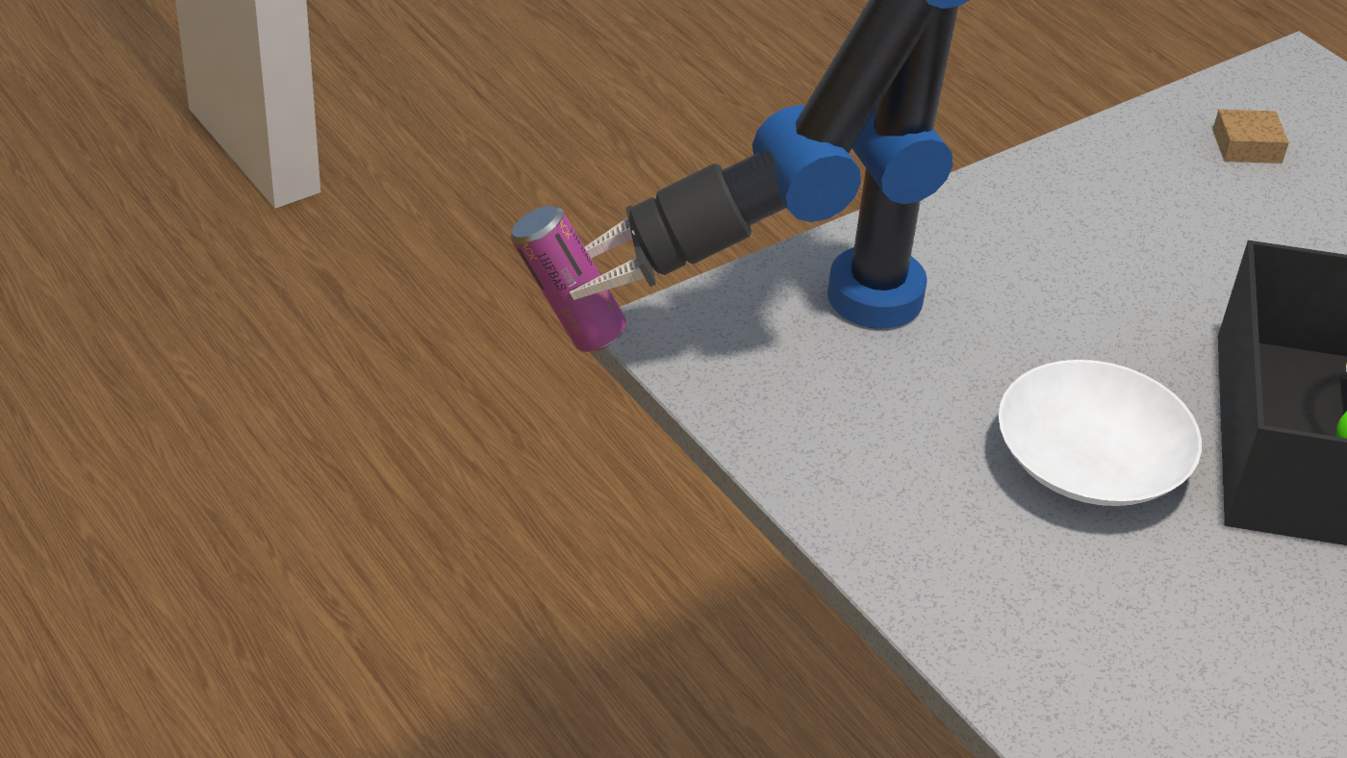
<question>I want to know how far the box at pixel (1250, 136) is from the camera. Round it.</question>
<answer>7 ft</answer>
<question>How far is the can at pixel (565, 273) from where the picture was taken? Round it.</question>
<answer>6 ft</answer>
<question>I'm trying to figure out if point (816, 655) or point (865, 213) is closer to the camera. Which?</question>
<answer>point (865, 213)</answer>
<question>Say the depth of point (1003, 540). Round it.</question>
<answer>6 ft</answer>
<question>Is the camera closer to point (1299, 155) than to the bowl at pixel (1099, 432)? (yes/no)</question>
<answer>no</answer>
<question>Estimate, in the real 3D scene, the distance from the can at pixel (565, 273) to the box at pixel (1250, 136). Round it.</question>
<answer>3 ft</answer>
